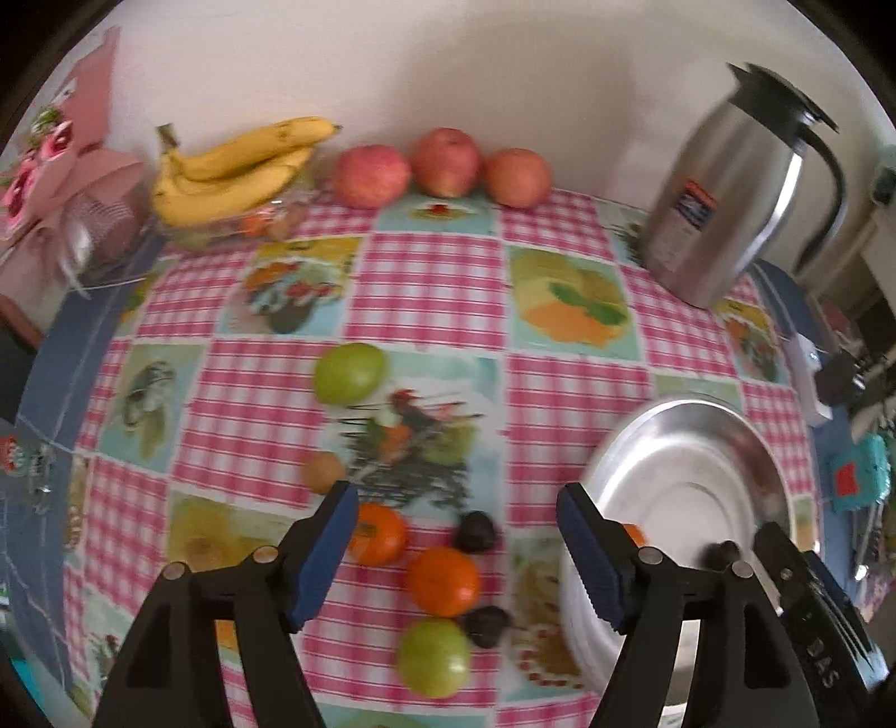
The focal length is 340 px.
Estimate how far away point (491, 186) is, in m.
0.313
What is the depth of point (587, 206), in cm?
35.0
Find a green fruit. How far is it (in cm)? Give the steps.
Position in the image: (350, 372)
Opposite edges: (313, 374), (385, 374)
Size in the image = 385 − 313 = 72 px
Actual size ≈ 4.6 cm
Distance from the camera = focal length × actual size ÷ size in the image = 340 × 4.6 ÷ 72 = 21.7 cm
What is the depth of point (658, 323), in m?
0.277
